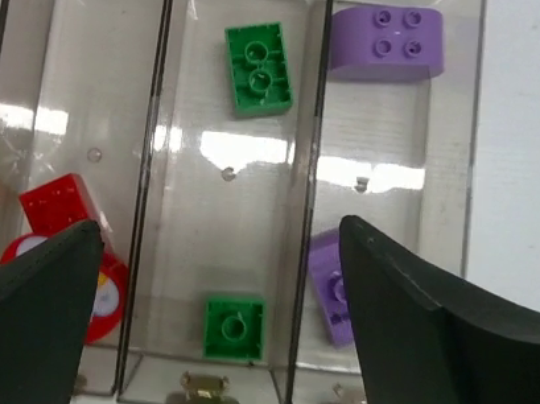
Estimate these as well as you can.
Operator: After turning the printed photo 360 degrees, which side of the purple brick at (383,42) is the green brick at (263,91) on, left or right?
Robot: Left
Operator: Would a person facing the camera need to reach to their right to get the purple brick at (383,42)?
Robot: No
